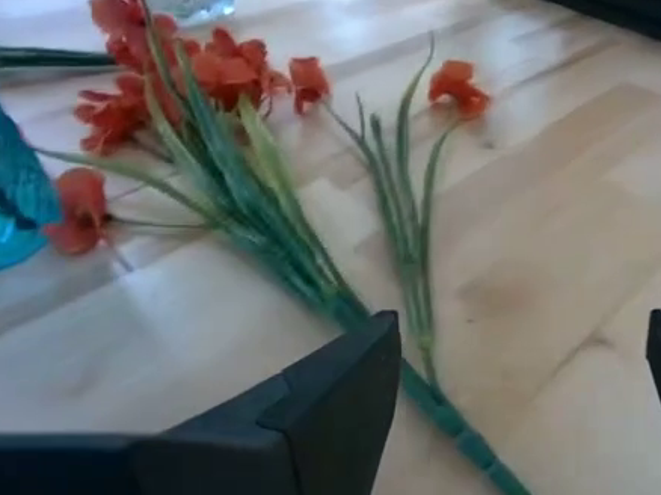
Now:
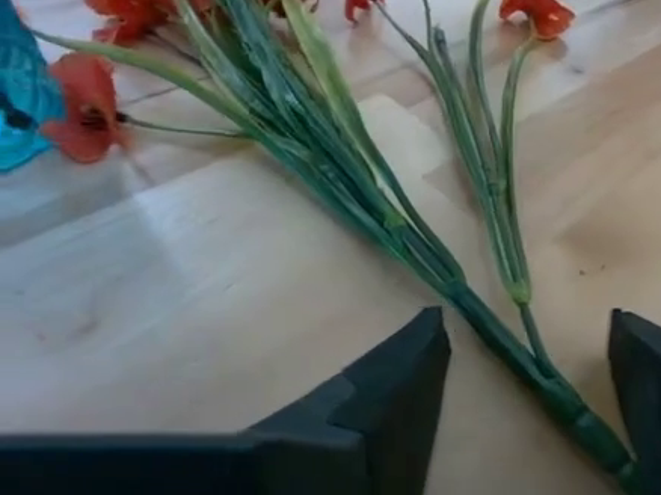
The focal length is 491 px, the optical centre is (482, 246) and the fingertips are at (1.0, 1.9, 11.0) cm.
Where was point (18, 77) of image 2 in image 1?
[26, 191]
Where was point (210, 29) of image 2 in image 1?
[181, 137]
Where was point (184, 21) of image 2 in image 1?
[159, 130]
